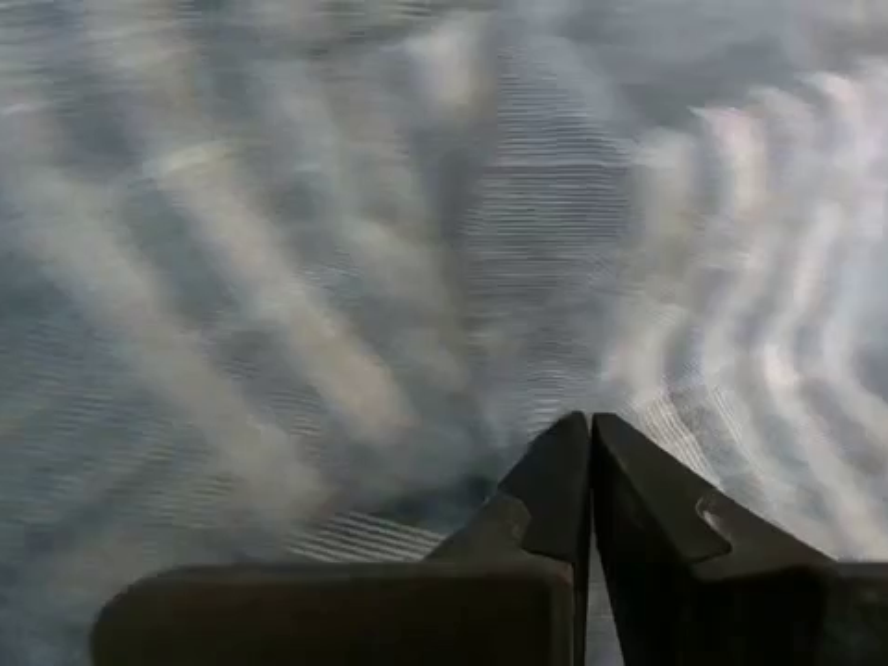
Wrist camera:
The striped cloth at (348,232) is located 56 millimetres from the end effector's fingertips.
